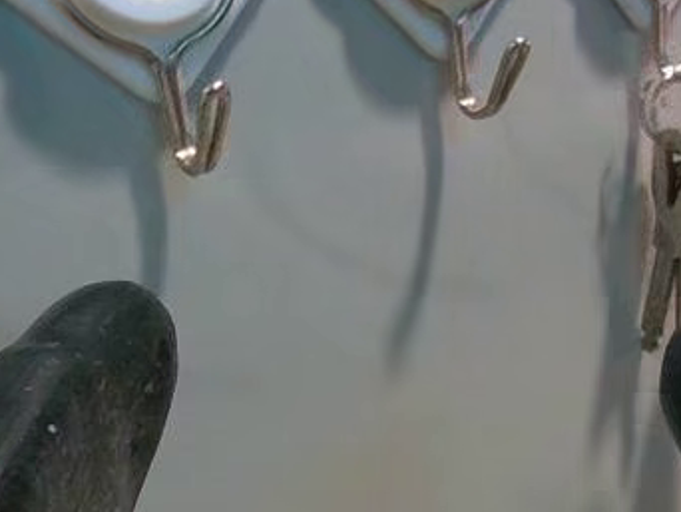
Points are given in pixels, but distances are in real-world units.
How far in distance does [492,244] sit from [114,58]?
92 millimetres

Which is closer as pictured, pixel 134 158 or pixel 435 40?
pixel 134 158

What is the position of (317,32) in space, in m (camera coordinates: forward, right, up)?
(0.155, -0.004, 0.043)

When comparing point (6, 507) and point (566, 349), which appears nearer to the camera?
point (6, 507)

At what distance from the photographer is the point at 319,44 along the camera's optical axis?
155mm

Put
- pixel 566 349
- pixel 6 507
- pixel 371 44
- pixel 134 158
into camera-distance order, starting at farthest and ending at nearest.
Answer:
pixel 566 349, pixel 371 44, pixel 134 158, pixel 6 507

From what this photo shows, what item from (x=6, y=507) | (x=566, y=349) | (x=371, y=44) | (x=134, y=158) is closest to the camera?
(x=6, y=507)

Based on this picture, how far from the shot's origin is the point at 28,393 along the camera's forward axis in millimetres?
70

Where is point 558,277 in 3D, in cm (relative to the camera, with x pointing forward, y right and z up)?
(19.4, 5.3, -0.5)

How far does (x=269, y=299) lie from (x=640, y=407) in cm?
11.5

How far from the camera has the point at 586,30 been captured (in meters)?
0.19

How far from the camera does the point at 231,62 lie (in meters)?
0.15

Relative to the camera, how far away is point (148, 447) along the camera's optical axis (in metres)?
0.09

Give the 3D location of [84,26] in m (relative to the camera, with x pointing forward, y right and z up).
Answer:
(0.130, -0.041, 0.036)

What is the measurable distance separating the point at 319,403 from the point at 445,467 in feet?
0.13

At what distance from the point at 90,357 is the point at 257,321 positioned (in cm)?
7.6

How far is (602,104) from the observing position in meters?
0.20

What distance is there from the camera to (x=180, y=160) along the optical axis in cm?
14.0

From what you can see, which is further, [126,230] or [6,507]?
[126,230]

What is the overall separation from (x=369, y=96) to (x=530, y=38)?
0.152 feet

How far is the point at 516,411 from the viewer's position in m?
0.19

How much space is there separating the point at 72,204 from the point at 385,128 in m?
0.06

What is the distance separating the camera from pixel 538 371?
19.4 centimetres
